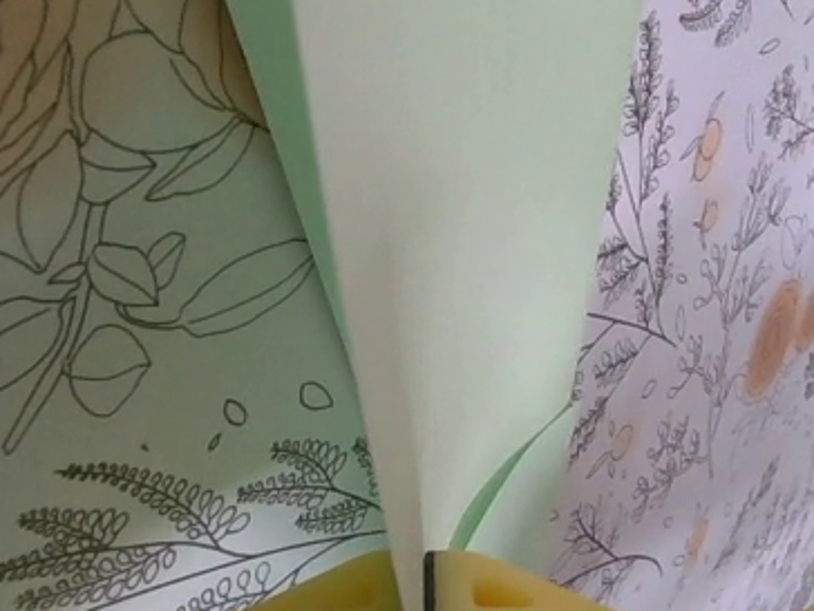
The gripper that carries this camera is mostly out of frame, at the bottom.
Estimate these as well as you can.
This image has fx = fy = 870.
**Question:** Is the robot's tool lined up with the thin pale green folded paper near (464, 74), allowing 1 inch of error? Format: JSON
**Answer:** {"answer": false}

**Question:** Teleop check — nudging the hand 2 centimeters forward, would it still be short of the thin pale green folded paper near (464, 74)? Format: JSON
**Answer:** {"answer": true}

